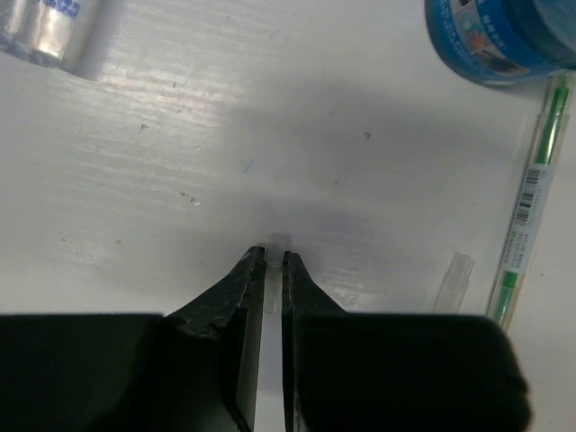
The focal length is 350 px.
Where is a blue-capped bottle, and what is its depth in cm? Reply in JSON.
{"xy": [492, 40], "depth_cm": 10.8}
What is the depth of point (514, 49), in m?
0.105
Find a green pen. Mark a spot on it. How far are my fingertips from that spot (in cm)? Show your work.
Where the fingertips would meet: at (273, 258), depth: about 14.9 cm
Green pen: at (553, 121), depth: about 14.6 cm
Forward = object depth - fingertip depth = 14.6 - 14.9 = -0.3 cm
Right of the fingertips: about 11.7 cm
Down from the fingertips: about -5.8 cm
Distance = sqrt(forward^2 + right^2 + down^2) = sqrt((-0.3)^2 + 11.7^2 + (-5.8)^2) = 13.1 cm
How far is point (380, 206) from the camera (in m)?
0.151
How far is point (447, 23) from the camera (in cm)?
12.2
